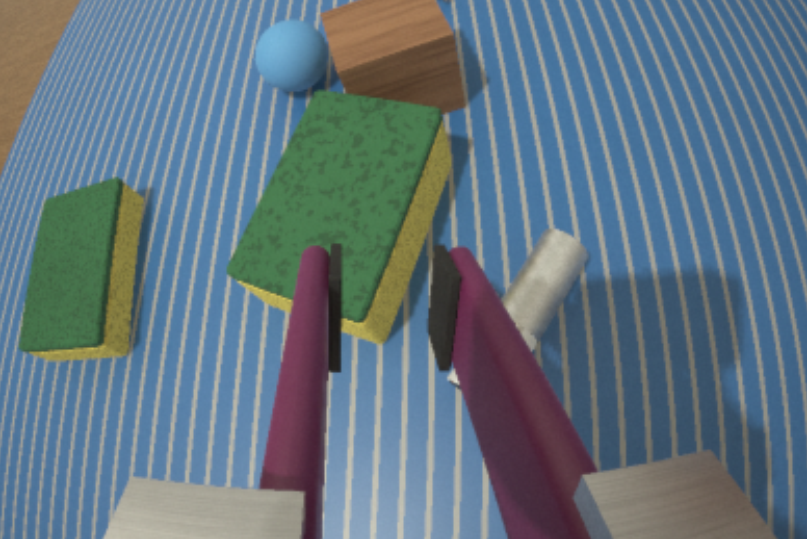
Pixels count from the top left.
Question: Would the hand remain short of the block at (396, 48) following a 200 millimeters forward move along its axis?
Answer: No.

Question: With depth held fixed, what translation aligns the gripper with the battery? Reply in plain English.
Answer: That's 63 millimeters right and 30 millimeters down.

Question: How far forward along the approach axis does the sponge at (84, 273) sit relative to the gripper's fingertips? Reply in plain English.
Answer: Close to 118 millimeters.

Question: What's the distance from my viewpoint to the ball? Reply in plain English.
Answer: 252 millimeters, roughly.

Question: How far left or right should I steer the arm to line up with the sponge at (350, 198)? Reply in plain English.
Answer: Around 6 millimeters left.

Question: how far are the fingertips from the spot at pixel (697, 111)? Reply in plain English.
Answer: 203 millimeters from the fingertips.

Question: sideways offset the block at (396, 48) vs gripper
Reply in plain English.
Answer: Approximately 13 millimeters right.

